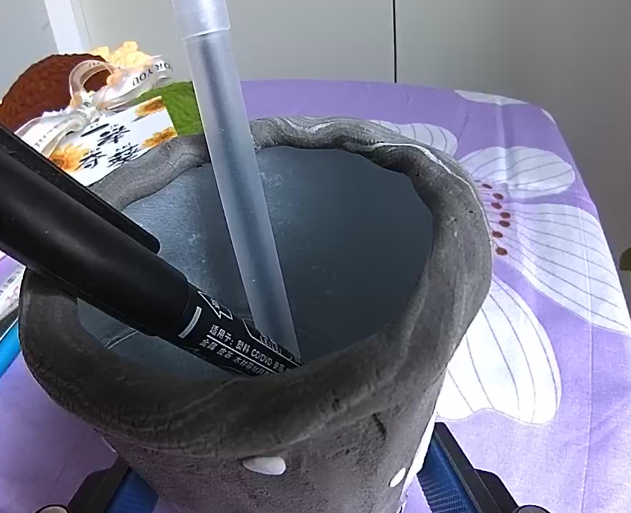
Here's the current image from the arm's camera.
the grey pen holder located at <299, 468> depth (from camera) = 45 mm
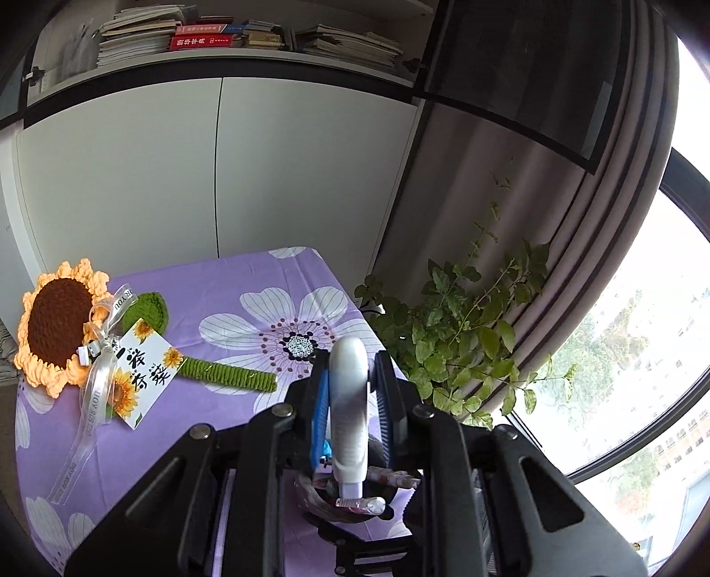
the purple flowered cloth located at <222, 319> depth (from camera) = 336 mm
